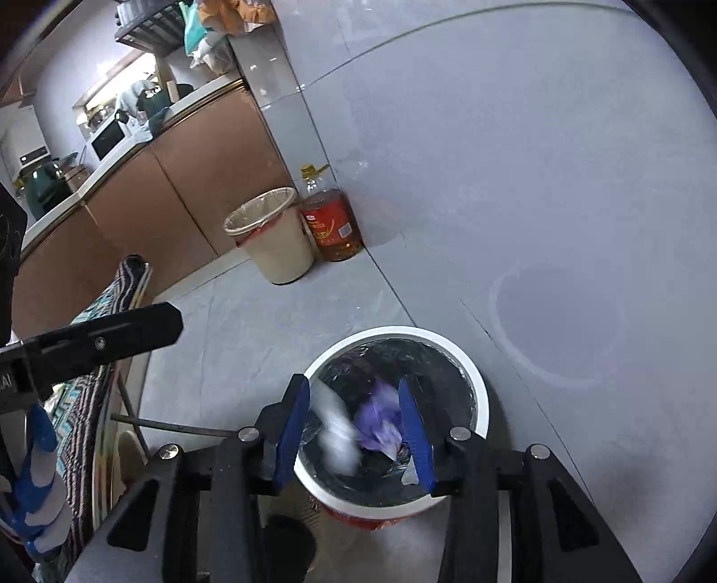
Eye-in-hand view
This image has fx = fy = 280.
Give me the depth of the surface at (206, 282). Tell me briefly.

Looking through the camera, the surface at (206, 282) is about 1.223 m away.

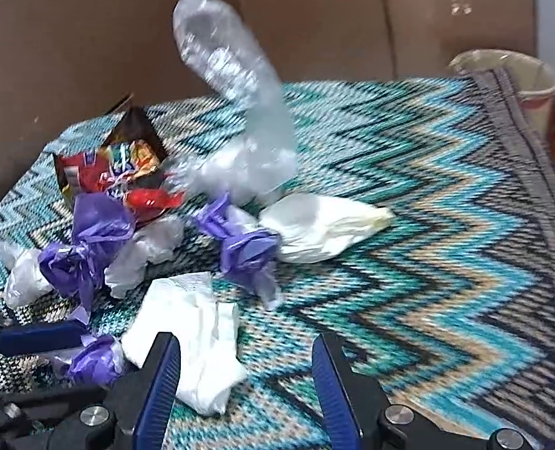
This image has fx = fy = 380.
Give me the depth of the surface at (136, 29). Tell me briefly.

Looking through the camera, the surface at (136, 29) is about 0.711 m away.

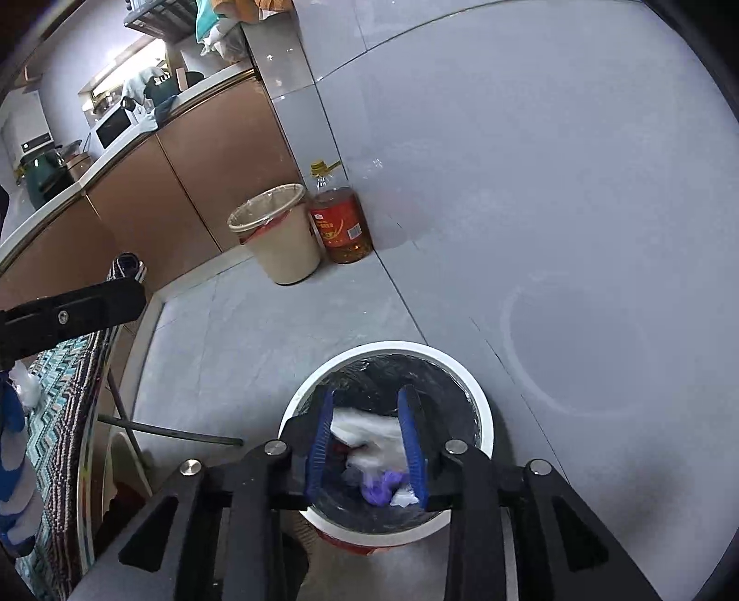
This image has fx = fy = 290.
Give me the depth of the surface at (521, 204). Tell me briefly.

Looking through the camera, the surface at (521, 204) is about 0.143 m away.

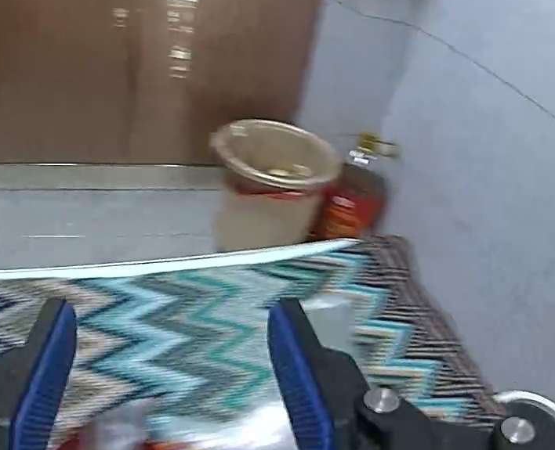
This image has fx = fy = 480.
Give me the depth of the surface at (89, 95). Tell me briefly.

Looking through the camera, the surface at (89, 95) is about 1.065 m away.

